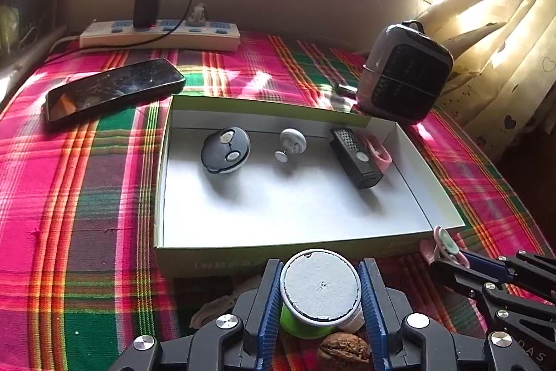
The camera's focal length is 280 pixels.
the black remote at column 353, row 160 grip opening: 0.030 m
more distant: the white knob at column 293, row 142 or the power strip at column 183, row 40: the power strip
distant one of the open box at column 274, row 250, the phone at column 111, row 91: the phone
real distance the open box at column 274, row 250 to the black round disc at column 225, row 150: 0.097 m
